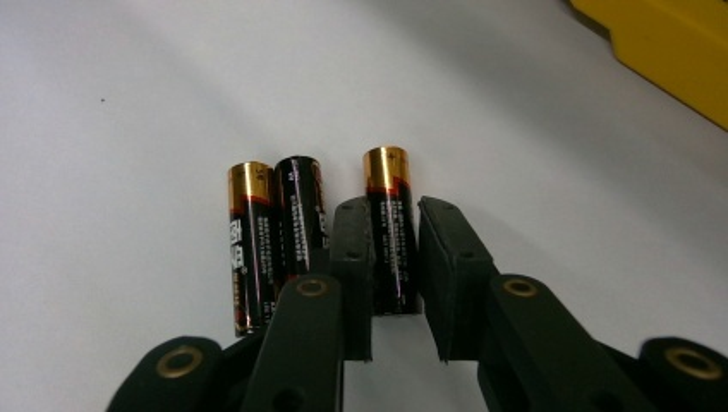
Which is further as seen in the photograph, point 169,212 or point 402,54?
point 402,54

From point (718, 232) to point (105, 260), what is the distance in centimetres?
19.1

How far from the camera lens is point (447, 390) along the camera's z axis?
0.101m

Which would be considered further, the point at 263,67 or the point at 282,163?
the point at 263,67

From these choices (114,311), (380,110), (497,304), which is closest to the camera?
(497,304)

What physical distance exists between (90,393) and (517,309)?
0.367ft

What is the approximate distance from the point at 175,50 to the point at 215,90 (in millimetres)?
25

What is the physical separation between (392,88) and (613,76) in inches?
3.25

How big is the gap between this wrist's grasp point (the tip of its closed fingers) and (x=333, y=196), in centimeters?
2.2

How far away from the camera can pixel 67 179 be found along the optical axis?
12.1 centimetres

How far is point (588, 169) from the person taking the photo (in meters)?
0.124

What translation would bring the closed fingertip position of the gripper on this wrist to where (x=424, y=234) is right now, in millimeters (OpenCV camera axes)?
(5, 0, -27)

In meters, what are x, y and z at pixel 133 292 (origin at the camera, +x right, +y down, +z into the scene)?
(-0.068, 0.026, 0.109)

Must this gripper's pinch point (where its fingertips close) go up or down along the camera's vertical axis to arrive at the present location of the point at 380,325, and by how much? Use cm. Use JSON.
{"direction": "down", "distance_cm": 2.7}

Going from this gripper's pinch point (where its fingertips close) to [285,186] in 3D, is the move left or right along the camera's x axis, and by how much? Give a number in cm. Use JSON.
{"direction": "left", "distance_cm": 3.1}

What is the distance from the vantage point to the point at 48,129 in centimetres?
12.7

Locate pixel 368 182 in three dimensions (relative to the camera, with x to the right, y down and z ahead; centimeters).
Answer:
(0.1, -0.6, 9.5)

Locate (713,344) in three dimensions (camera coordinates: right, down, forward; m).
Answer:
(0.100, 0.040, 0.106)

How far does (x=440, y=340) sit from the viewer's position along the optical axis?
0.261ft

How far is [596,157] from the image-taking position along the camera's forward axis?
126 millimetres

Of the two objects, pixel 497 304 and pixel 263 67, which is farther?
pixel 263 67

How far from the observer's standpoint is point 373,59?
138 millimetres

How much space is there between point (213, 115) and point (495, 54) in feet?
0.346

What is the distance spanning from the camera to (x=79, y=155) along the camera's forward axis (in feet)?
0.406

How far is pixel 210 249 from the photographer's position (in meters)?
0.114

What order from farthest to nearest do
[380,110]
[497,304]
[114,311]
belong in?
[380,110] > [114,311] > [497,304]

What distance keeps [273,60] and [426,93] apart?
58 millimetres
